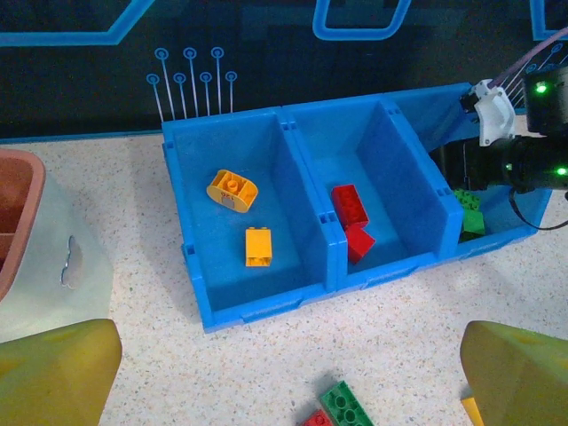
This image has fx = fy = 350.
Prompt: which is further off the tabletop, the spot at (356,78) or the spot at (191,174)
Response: It's the spot at (356,78).

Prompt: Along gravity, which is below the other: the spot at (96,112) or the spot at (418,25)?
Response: It's the spot at (96,112).

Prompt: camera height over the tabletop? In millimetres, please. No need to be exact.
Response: The camera is at 433 mm.

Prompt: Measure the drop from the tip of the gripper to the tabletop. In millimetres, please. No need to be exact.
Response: The drop is 336 mm.

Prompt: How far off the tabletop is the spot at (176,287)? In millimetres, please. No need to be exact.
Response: It's 0 mm up.

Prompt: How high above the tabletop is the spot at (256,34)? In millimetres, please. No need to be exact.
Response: It's 149 mm up.

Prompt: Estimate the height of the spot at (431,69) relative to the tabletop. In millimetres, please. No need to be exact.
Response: It's 87 mm up.

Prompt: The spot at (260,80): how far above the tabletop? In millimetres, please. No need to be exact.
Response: Its height is 74 mm.

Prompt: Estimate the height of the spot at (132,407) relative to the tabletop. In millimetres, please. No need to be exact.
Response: Its height is 0 mm.

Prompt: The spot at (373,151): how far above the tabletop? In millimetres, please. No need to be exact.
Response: It's 46 mm up.

